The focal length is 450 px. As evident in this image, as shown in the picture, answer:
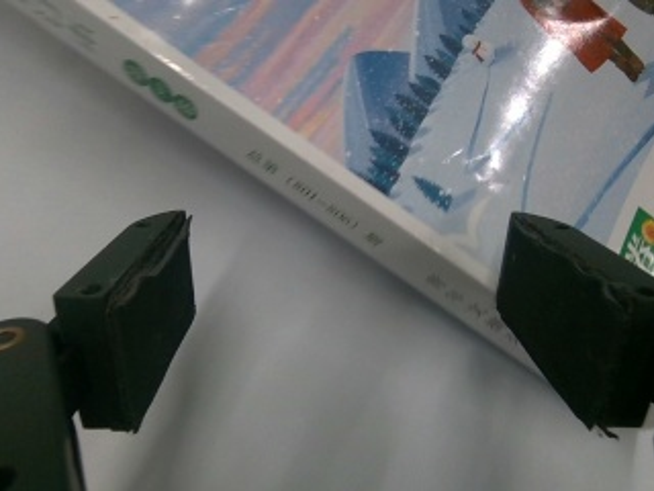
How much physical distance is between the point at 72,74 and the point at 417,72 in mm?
110

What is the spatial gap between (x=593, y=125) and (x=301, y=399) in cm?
12.4

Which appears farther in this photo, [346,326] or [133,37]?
[346,326]

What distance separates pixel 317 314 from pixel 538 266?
2.41 inches

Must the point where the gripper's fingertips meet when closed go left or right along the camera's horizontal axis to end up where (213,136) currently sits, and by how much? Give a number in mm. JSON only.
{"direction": "left", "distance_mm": 35}

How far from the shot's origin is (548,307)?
8.0cm

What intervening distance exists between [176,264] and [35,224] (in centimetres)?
6.4

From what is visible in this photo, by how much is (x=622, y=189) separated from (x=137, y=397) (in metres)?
0.143

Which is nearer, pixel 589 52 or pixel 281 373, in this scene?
pixel 281 373

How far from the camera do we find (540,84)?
0.141 m

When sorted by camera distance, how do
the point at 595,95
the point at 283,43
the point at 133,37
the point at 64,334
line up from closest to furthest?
the point at 64,334 → the point at 133,37 → the point at 283,43 → the point at 595,95

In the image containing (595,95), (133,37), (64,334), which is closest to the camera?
(64,334)

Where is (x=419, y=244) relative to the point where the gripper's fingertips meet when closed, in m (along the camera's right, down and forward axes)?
(0.013, -0.002, -0.013)

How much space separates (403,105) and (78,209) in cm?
9.7

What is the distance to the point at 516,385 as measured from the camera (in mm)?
126

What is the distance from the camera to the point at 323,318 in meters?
0.125

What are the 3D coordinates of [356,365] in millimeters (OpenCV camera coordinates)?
(8, 33, 121)

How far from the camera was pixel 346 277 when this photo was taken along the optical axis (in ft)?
0.428

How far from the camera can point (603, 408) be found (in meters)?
0.069

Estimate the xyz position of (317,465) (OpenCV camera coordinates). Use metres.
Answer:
(-0.002, 0.055, 0.110)

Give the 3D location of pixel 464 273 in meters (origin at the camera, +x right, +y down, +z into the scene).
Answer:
(0.031, 0.006, 0.099)

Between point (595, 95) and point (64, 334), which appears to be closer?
point (64, 334)

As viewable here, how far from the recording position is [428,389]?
121 mm

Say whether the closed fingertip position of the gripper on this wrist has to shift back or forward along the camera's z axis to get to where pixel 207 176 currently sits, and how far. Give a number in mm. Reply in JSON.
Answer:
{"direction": "forward", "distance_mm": 24}

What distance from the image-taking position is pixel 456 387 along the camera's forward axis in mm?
123

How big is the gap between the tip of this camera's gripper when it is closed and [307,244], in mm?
25

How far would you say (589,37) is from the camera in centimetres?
15.3
